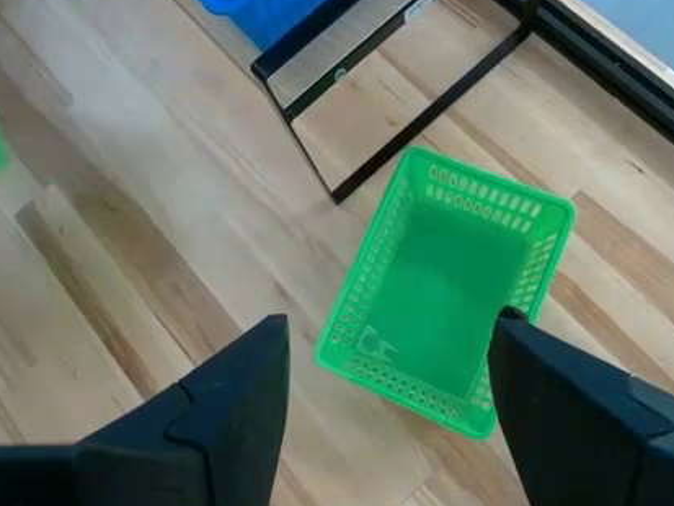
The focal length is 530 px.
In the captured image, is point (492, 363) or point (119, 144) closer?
point (492, 363)

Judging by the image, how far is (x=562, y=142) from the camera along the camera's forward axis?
38.8 cm

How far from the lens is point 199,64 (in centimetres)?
45.3

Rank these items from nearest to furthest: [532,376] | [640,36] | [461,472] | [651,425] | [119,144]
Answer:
[651,425], [532,376], [461,472], [119,144], [640,36]

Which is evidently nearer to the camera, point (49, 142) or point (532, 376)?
point (532, 376)

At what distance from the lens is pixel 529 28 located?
41.0 cm

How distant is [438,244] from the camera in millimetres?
384

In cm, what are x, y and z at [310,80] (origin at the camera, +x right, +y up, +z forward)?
(-1.3, 8.4, 25.7)

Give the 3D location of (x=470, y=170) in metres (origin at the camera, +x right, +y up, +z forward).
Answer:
(0.085, 0.052, 0.334)

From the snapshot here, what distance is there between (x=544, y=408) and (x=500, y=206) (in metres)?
0.29

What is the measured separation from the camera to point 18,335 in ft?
1.38

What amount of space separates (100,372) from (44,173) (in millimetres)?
179

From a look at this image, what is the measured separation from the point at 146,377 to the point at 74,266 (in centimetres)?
11.1

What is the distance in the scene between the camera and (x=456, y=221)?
38.5cm

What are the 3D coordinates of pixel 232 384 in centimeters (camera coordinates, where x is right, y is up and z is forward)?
(-1.4, -1.8, 7.3)

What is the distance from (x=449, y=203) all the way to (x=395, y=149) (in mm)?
61

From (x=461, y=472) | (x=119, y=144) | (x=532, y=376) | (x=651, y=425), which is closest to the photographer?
(x=651, y=425)

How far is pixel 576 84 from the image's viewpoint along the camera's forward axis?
0.40 meters

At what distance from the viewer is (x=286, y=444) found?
0.37 meters

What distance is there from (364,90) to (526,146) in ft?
0.44

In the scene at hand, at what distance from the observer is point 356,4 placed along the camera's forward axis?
0.779ft

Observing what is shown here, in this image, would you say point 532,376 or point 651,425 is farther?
point 532,376

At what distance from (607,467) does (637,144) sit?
1.240 ft
